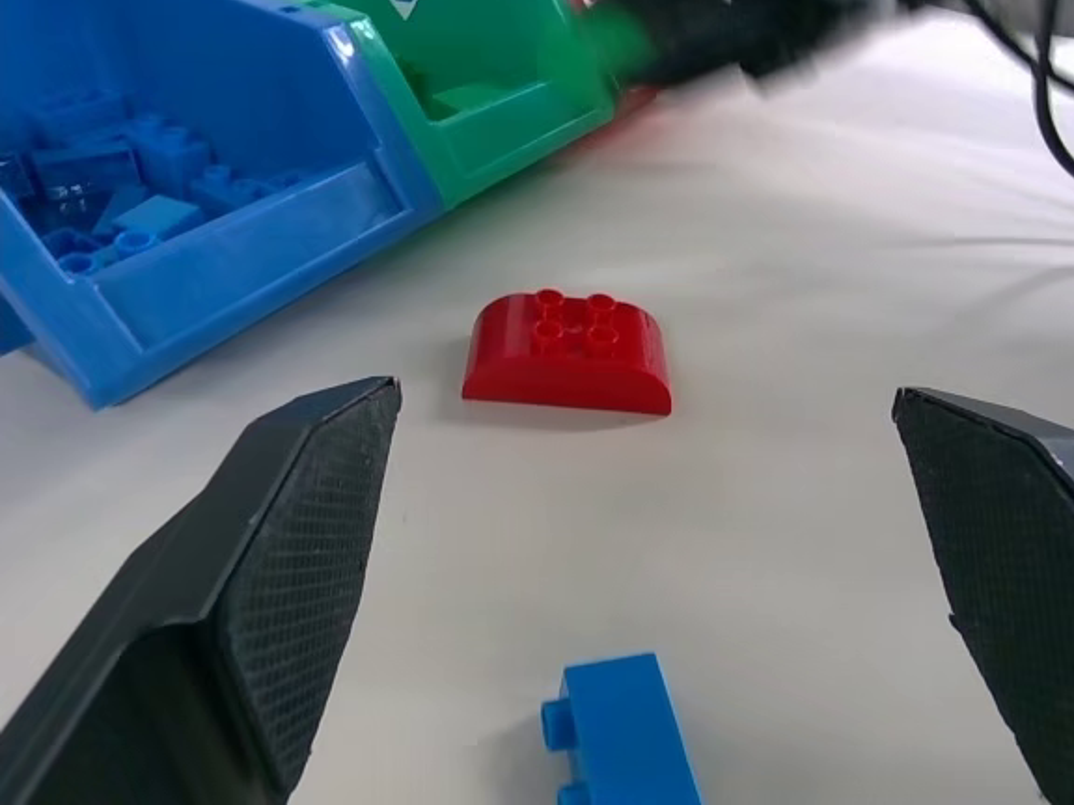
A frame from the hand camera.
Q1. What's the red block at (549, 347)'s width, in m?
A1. Approx. 0.034 meters.

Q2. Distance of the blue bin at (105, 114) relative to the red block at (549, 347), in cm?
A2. Approx. 20.0 centimeters.

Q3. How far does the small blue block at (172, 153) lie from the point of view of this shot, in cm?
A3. Approx. 26.3 centimeters.

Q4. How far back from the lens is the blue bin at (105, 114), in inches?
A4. Approx. 10.6 inches.

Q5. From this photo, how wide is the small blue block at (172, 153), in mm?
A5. Approx. 30 millimeters.

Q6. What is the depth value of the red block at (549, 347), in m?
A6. Approx. 0.211 meters.

